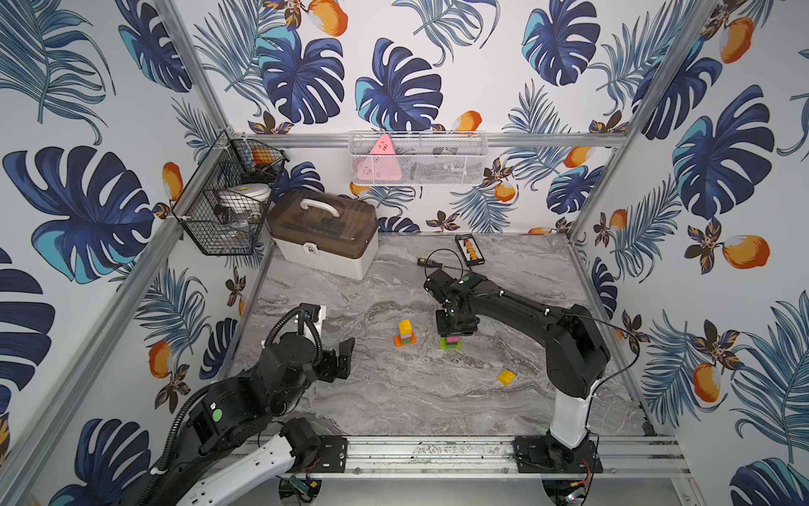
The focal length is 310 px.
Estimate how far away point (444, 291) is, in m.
0.72
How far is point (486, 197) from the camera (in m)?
1.14
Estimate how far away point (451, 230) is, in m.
1.25
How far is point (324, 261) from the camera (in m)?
1.01
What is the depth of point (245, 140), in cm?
92.5
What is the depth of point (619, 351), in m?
0.98
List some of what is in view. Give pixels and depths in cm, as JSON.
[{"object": "orange flat lego plate", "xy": [409, 338], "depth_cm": 91.6}, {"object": "white object in basket", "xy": [247, 197], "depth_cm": 81.1}, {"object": "black wire basket", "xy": [221, 208], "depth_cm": 95.2}, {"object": "white box brown lid", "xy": [328, 231], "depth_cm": 99.9}, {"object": "black board yellow connectors", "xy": [469, 248], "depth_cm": 116.8}, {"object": "pink triangle card", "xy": [382, 164], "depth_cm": 88.5}]
